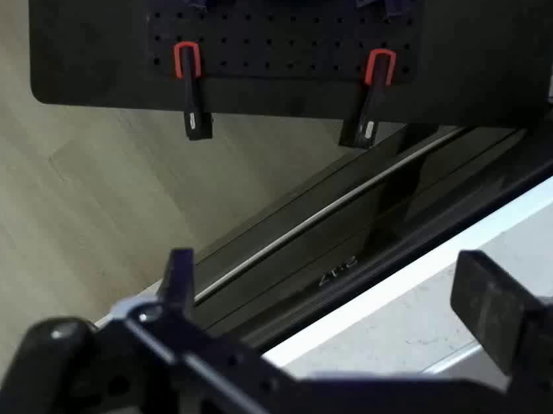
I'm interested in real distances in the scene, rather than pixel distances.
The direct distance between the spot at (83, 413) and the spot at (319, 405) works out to 60 mm.
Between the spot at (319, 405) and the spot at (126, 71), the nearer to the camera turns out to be the spot at (319, 405).
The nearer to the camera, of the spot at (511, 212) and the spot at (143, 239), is the spot at (511, 212).
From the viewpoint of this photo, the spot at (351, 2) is 552 mm away.
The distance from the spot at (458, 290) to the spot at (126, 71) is 516 mm.
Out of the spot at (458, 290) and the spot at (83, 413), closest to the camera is the spot at (83, 413).
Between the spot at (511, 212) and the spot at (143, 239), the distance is 1207 mm.
